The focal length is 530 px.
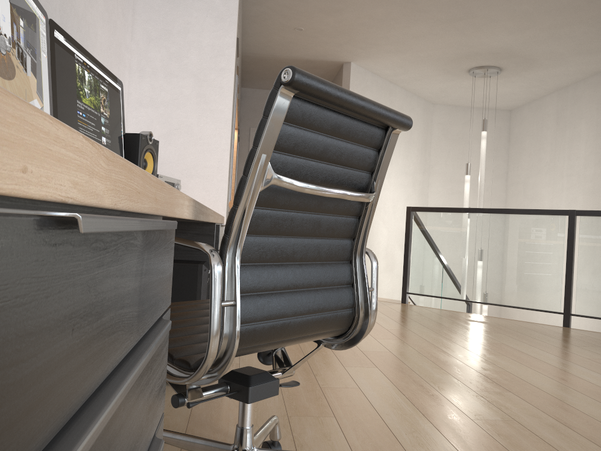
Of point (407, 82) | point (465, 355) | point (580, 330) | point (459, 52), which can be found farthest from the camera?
point (407, 82)

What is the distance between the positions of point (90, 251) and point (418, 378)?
253 cm

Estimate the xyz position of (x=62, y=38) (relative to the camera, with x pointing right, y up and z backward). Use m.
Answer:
(-0.74, 0.58, -1.66)

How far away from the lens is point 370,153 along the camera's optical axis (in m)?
1.28

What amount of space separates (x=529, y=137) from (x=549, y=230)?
335cm

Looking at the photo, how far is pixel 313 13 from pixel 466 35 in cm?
154

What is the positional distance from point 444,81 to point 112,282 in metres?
6.98

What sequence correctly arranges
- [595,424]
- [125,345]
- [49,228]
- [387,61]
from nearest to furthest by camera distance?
1. [49,228]
2. [125,345]
3. [595,424]
4. [387,61]

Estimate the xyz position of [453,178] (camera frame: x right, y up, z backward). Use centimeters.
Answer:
(230, 70, -807)

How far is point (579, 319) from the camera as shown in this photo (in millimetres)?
6269

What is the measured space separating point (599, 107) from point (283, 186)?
6299 mm

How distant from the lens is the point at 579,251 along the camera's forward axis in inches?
179

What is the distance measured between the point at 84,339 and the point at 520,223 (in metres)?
4.99

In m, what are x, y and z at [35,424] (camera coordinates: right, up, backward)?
(-0.13, -0.10, -0.26)

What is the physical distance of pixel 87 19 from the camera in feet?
7.35

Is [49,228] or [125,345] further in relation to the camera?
[125,345]

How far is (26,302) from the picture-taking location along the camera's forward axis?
24 cm

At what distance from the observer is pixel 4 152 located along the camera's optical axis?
0.21 m

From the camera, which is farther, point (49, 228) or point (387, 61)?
point (387, 61)

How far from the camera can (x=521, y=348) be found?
355 centimetres

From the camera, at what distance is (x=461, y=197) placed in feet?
26.5

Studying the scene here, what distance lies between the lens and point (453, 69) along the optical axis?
6.35m

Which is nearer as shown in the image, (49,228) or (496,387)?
(49,228)
